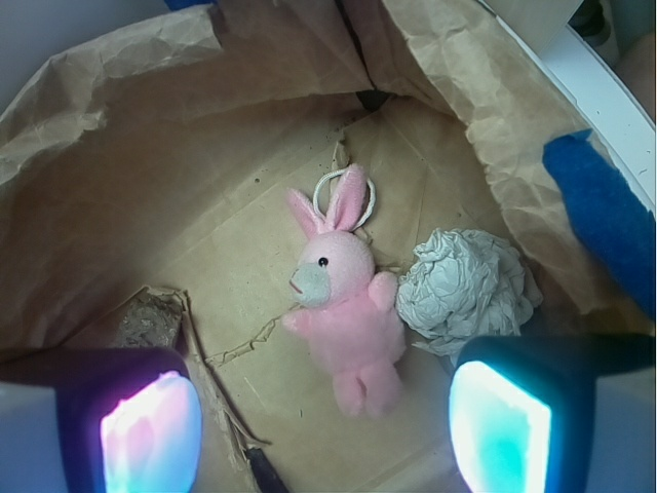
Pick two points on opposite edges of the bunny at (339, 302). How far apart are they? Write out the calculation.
Actual span ~ 9.0 cm
Endpoints: (327, 211), (355, 415)
Span in pixels = sqrt((355 - 327)**2 + (415 - 211)**2) = 206 px
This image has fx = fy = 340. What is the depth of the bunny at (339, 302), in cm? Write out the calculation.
Depth = focal length * actual span / span in pixels = 340 * 9.0 / 206 = 14.9 cm
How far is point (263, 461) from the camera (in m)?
0.168
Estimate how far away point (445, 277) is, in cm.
13.1
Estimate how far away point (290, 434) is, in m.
0.170
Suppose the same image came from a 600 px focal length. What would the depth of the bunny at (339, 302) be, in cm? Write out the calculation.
Depth = focal length * actual span / span in pixels = 600 * 9.0 / 206 = 26.2 cm
